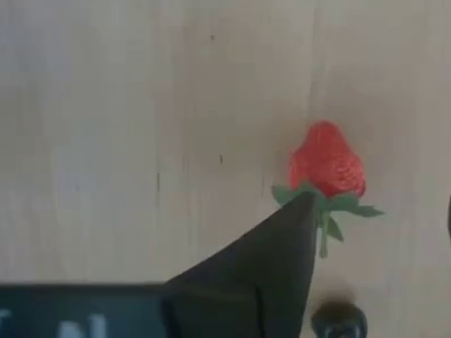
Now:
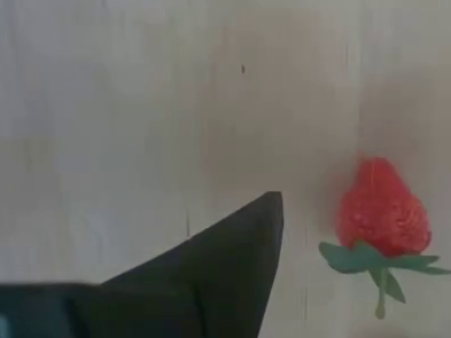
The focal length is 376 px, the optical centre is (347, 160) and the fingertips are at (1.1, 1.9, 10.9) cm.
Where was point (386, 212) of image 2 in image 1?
[328, 162]
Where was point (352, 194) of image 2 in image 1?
[301, 149]
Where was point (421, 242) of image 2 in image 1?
[357, 187]
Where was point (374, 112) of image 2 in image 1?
[327, 89]
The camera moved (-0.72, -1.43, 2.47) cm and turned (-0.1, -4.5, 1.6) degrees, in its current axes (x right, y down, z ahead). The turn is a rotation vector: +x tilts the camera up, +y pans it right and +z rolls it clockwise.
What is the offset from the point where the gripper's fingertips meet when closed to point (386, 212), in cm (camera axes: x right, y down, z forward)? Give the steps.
Match in image 1: (328, 162)
Lens distortion: small
With the camera's turn undone = (328, 162) rotated by (0.1, 4.5, -1.6) degrees = (358, 161)
Shift in y = 161 - 212 = -51 px
Pixels from centre = 161 - 160 = 1 px
Depth = (focal length * move down - pixels from centre * move ahead) / shift = (376 * (-1.43) - 1 * 2.47) / (-51) = (-537.68 - 2.47) / (-51) = -540.15 / (-51) = 10.6 cm
Right of the camera = (x - centre x) * depth / focal length = (386 - 347) * 10.6 / 376 = 1.1 cm
Down from the camera = (y - centre y) * depth / focal length = (212 - 160) * 10.6 / 376 = 1.5 cm
From the fingertips = (right, down, depth) - fingertips = (1.1, 1.5, 10.6) - (1.1, 1.9, 10.9) = (0.0, -0.4, -0.3) cm
Is that point where the fingertips would close? yes
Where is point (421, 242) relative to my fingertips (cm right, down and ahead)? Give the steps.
Match in image 1: (357, 187)
Lens distortion: small
With the camera's turn undone = (357, 187) rotated by (0.1, 4.5, -1.6) degrees = (387, 186)
Shift in y = 186 - 242 = -56 px
Pixels from centre = 186 - 160 = 26 px
Depth = (focal length * move down - pixels from centre * move ahead) / shift = (376 * (-1.43) - 26 * 2.47) / (-56) = (-537.68 - 64.22) / (-56) = -601.9 / (-56) = 10.7 cm
Right of the camera = (x - centre x) * depth / focal length = (421 - 347) * 10.7 / 376 = 2.1 cm
Down from the camera = (y - centre y) * depth / focal length = (242 - 160) * 10.7 / 376 = 2.3 cm
From the fingertips = (right, down, depth) - fingertips = (2.1, 2.3, 10.7) - (1.1, 1.9, 10.9) = (1.0, 0.4, -0.2) cm
Is that point where the fingertips would close? yes
